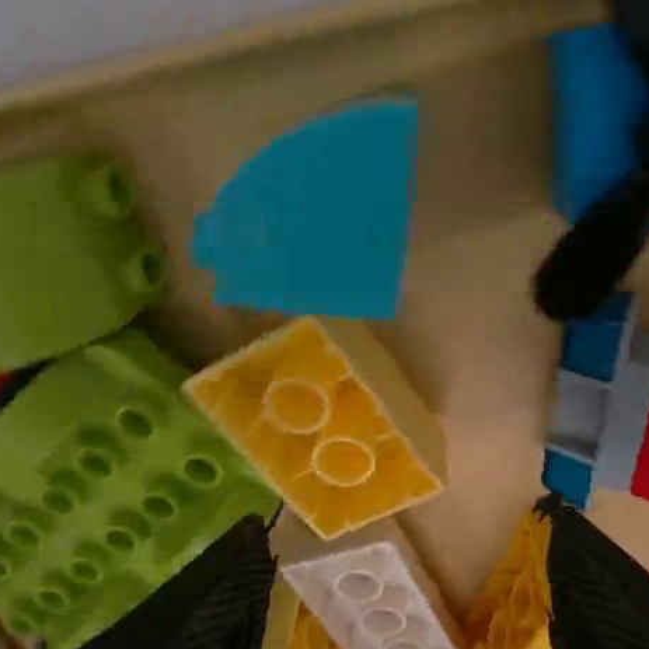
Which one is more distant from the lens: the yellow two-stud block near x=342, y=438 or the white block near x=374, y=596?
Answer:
The white block
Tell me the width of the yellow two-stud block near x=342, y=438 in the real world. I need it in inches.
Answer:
1.4 in
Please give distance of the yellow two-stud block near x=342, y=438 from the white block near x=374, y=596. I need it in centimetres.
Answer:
6.3 cm
